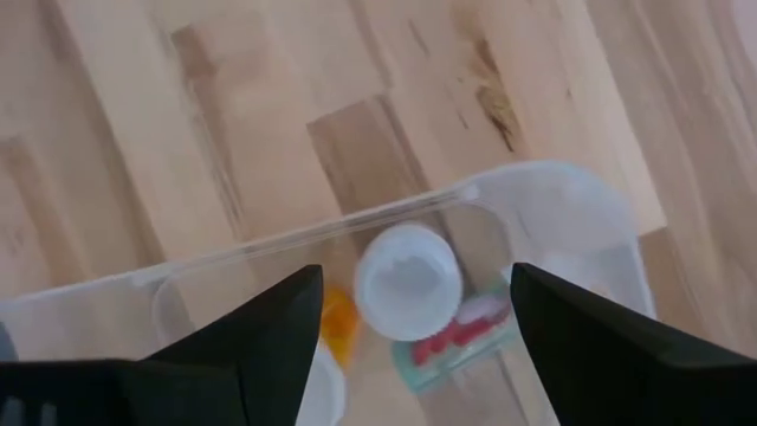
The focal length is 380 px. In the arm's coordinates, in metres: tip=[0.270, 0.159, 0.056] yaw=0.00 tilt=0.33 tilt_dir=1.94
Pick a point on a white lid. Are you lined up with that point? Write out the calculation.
White lid: at (408, 278)
Where the gripper would land: (424, 277)
Gap right in the picture ~ -0.005 m
Gap up in the picture ~ 0.000 m
Picture right, in the arm's axes = (cos(yaw), sin(yaw)) = (cos(0.00), sin(0.00)) = (1.000, 0.000)
Picture up, in the arm's axes = (-sin(yaw), cos(yaw)) = (0.000, 1.000)
Move = gap right * picture right + gap up * picture up = -0.005 * (1.000, 0.000) + 0.000 * (0.000, 1.000) = (-0.005, 0.000) m
New position = tip + move = (0.270, 0.159) + (-0.005, 0.000) = (0.265, 0.159) m
Length of the move = sqrt((-0.005)**2 + 0.000**2) = 0.005 m
Lined up (within 0.02 m)? 0.005 < 0.02, so yes
